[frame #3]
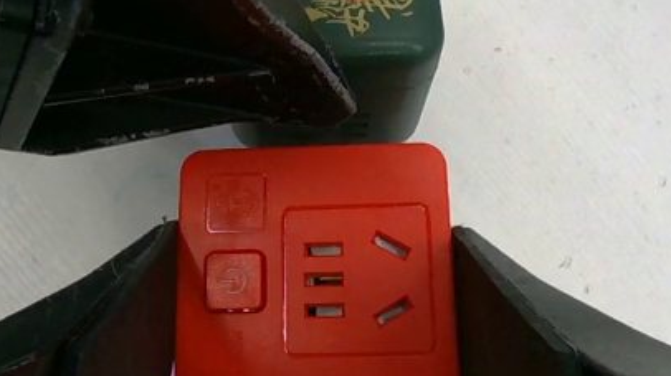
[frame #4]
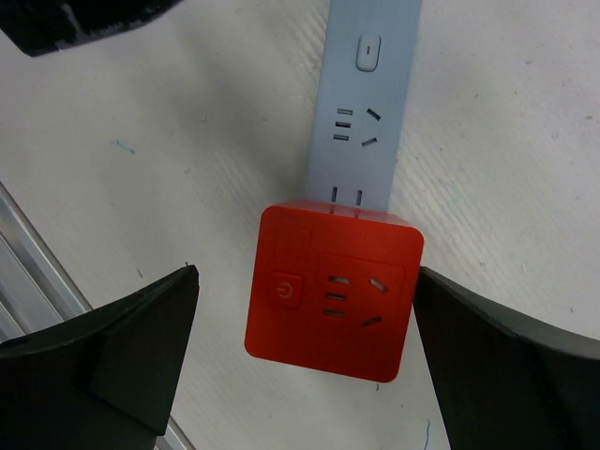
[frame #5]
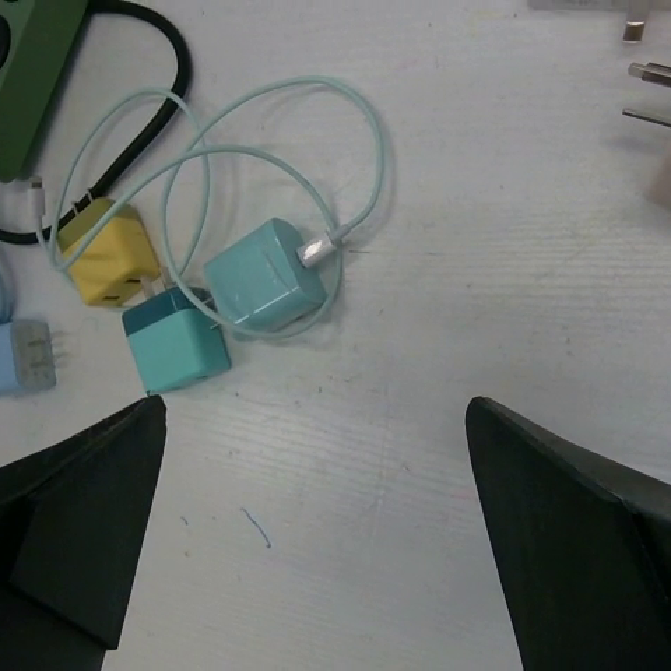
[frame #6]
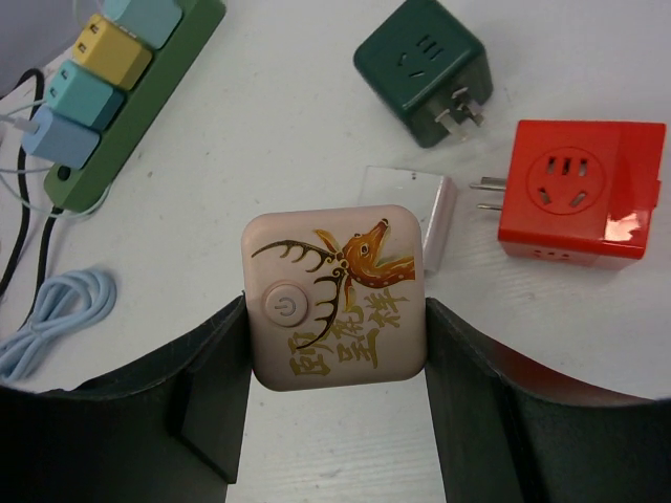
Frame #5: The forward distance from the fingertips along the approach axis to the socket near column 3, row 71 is 8.6in.
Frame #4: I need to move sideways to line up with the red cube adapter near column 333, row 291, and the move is 0.4in right.
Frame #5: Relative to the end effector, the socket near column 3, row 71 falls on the left.
